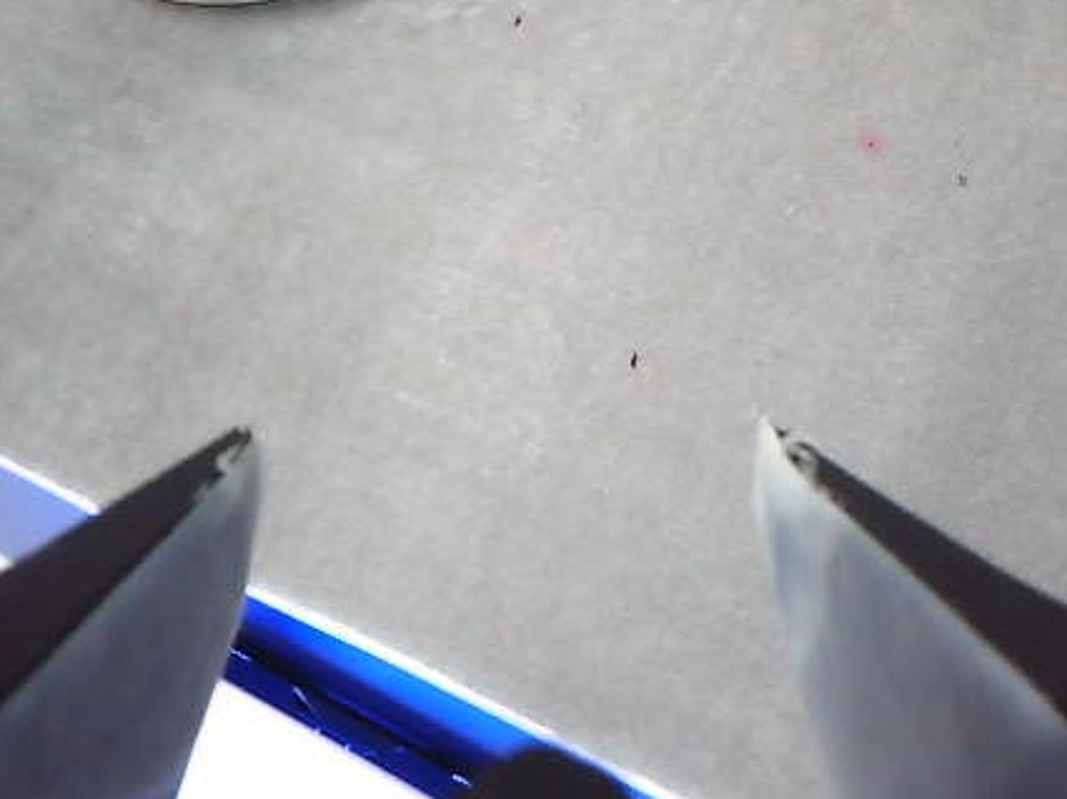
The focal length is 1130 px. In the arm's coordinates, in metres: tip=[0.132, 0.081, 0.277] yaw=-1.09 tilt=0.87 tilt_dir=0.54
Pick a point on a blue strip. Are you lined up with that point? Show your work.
Blue strip: pixel (336, 670)
Going straight down, the gripper lands at: (573, 709)
Offset right in the picture ~ -0.080 m
Offset up in the picture ~ 0.013 m
Picture right, in the arm's axes = (cos(yaw), sin(yaw)) = (cos(-1.09), sin(-1.09)) = (0.462, -0.887)
Picture up, in the arm's axes = (-sin(yaw), cos(yaw)) = (0.887, 0.462)
Move = offset right * picture right + offset up * picture up = -0.080 * (0.462, -0.887) + 0.013 * (0.887, 0.462) = (-0.025, 0.077) m
New position = tip + move = (0.132, 0.081) + (-0.025, 0.077) = (0.107, 0.158) m
Length of the move = sqrt((-0.025)**2 + 0.077**2) = 0.081 m
Lined up (within 0.02 m)? 0.081 >= 0.02, so no
